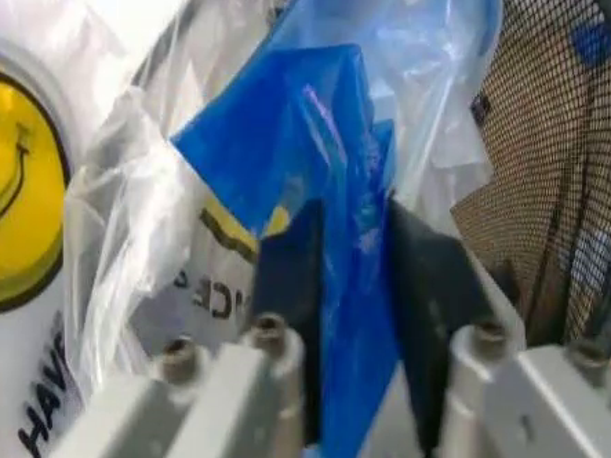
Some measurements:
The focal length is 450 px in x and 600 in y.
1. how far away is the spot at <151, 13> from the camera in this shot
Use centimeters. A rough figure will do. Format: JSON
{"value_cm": 51}
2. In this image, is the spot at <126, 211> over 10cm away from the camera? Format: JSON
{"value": true}
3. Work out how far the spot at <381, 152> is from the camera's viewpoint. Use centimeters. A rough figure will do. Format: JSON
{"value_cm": 13}
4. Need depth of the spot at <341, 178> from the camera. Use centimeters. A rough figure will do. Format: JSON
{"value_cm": 13}
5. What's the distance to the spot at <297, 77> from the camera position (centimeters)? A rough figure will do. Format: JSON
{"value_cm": 13}
